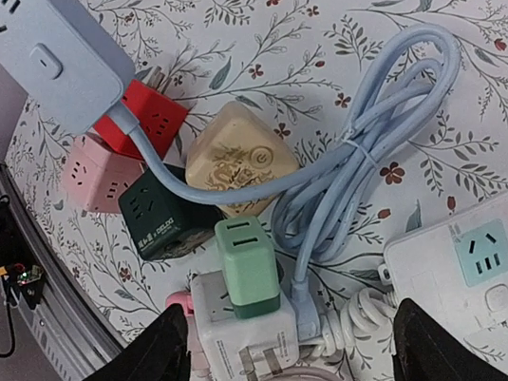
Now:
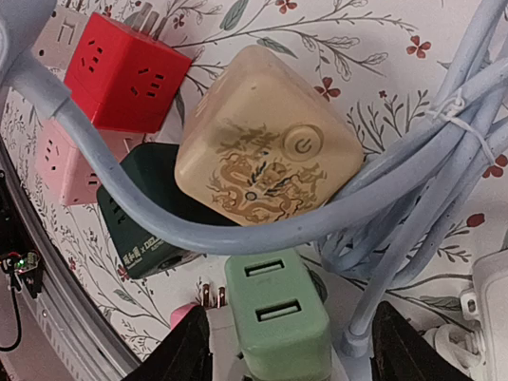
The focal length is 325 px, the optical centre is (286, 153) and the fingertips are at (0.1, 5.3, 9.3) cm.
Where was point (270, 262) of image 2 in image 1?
[241, 223]
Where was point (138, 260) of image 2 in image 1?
[150, 243]
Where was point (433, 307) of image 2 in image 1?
[360, 278]
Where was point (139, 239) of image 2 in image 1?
[152, 227]
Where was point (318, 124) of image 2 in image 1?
[270, 146]
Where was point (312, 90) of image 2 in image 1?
[270, 130]
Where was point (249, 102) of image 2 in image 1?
[231, 132]
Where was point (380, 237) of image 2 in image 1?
[309, 216]
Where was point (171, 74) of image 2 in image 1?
[173, 119]
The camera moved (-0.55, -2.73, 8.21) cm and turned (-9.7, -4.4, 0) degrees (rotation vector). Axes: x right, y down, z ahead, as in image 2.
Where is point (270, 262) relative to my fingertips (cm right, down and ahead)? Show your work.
Match in image 1: (241, 223)
Lens distortion: small
Without the rotation = (241, 223) rotated by (9.7, 4.4, 0) degrees = (267, 167)
Shift in y = 167 - 262 = -95 px
Pixels from centre = 167 - 153 = 14 px
Depth = (focal length * move down - pixels from centre * move ahead) / shift = (325 * (-2.73) - 14 * 8.21) / (-95) = (-887.25 - 114.94) / (-95) = -1002.19 / (-95) = 10.5 cm
Right of the camera ~ -0.5 cm
Down from the camera ~ 3.7 cm
From the fingertips = (right, down, depth) - fingertips = (-0.5, 3.7, 10.5) - (0.1, 5.3, 9.3) = (-0.6, -1.6, 1.2) cm
Between the fingers? no
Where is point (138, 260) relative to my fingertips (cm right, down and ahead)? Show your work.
Match in image 1: (150, 243)
Lens distortion: significant, but it mostly cancels in the depth
Without the rotation = (150, 243) rotated by (9.7, 4.4, 0) degrees = (182, 184)
Shift in y = 184 - 260 = -76 px
Pixels from centre = 184 - 153 = 31 px
Depth = (focal length * move down - pixels from centre * move ahead) / shift = (325 * (-2.73) - 31 * 8.21) / (-76) = (-887.25 - 254.51) / (-76) = -1141.76 / (-76) = 15.0 cm
Right of the camera ~ -7.7 cm
Down from the camera ~ 5.6 cm
From the fingertips = (right, down, depth) - fingertips = (-7.7, 5.6, 15.0) - (0.1, 5.3, 9.3) = (-7.8, 0.3, 5.7) cm
Between the fingers? no
